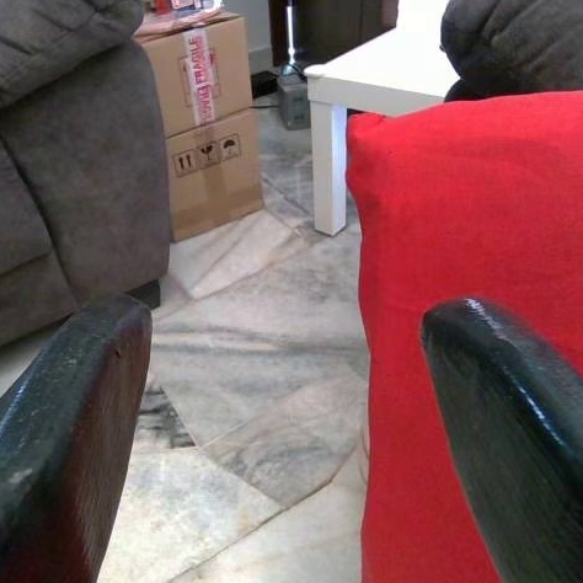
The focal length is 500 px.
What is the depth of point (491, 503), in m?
0.075
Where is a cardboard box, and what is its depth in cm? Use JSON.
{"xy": [214, 158], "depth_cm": 101.1}
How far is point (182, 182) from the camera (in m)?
1.001
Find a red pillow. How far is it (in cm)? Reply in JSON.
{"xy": [503, 201], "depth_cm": 26.4}
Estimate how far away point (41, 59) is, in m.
0.579
